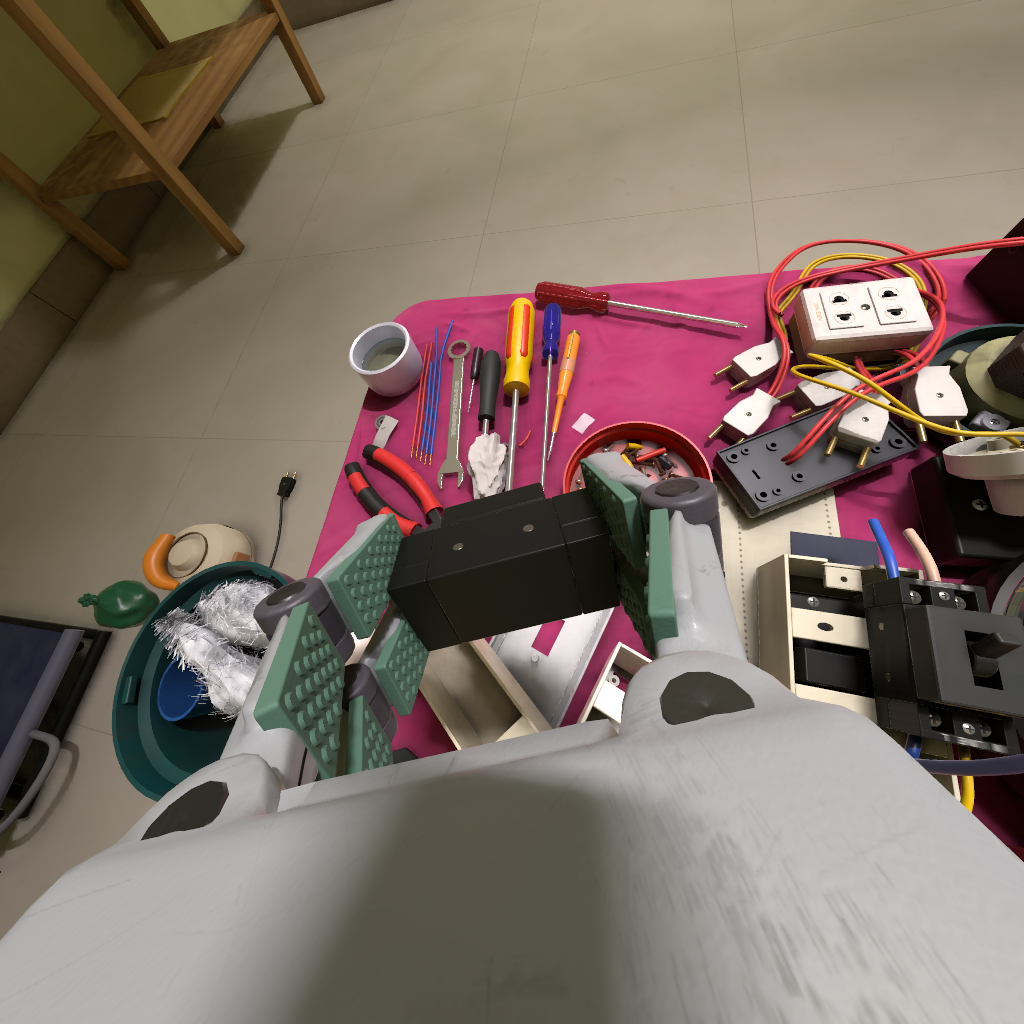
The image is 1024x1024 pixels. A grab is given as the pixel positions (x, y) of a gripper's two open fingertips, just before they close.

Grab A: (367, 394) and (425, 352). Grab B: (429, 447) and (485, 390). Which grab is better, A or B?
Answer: A

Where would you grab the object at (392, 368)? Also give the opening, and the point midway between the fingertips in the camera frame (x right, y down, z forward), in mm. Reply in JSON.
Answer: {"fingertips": [[364, 399], [430, 346]], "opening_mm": 89, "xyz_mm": [-120, -145, 382]}

